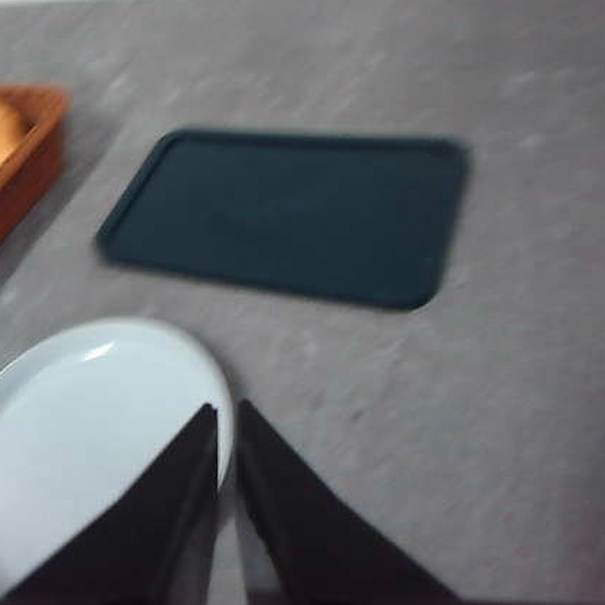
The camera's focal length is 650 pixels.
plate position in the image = (75, 444)
